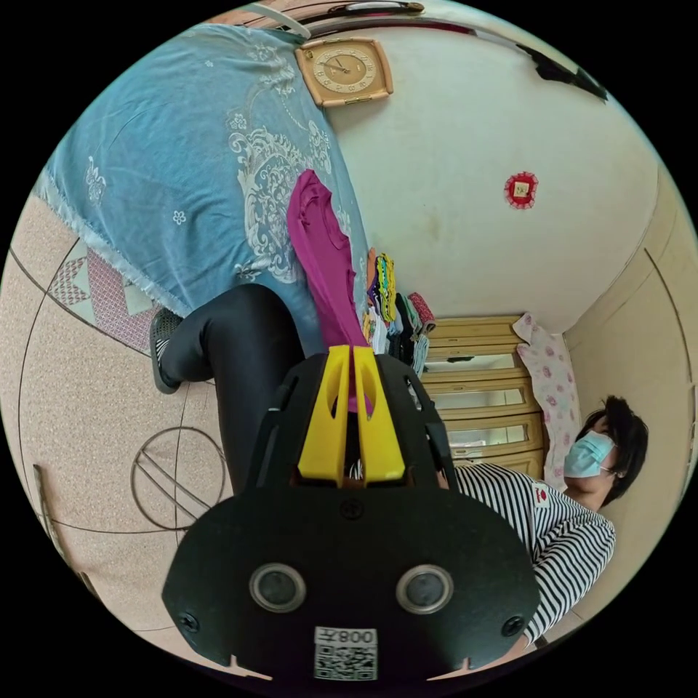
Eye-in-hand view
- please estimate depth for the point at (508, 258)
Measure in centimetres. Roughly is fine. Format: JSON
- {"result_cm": 155}
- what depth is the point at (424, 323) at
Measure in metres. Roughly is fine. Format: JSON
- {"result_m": 2.01}
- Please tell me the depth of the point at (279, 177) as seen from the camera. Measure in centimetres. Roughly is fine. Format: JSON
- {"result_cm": 41}
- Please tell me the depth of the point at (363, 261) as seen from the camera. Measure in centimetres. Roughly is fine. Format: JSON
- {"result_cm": 148}
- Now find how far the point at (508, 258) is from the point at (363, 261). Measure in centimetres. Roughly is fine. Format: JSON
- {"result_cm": 150}
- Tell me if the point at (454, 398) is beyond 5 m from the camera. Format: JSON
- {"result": false}
